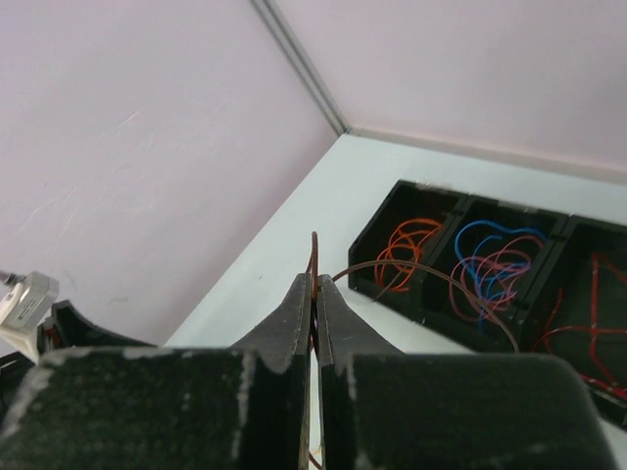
From the viewpoint of this photo, point (325,211) is 0.764 metres away.
From the viewpoint of this photo, point (406,243) is 0.592 metres away.
From the viewpoint of this photo, point (131,207) is 0.705 metres away.
From the viewpoint of this photo, point (246,118) is 0.784 metres away.
From the viewpoint of this photo, point (373,314) is 0.567 metres away.
From the viewpoint of this photo, point (91,140) is 0.632 metres away.
